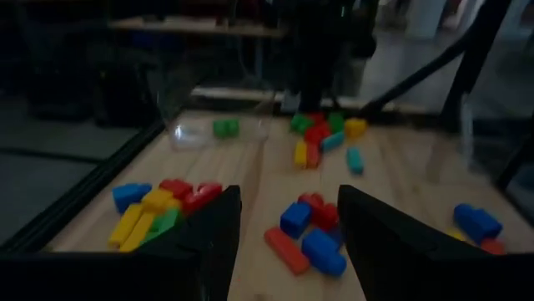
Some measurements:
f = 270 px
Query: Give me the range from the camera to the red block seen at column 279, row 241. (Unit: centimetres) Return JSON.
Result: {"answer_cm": 38.0}
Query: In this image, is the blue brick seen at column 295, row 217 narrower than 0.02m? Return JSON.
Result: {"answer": false}
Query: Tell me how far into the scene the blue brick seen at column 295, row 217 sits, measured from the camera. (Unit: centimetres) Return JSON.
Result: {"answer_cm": 39.4}
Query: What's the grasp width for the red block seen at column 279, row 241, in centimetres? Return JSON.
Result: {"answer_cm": 2.7}
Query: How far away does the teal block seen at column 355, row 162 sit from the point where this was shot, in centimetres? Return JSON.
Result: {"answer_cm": 55.7}
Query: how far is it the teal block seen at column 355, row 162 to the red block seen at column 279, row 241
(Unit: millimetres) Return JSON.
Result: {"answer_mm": 262}
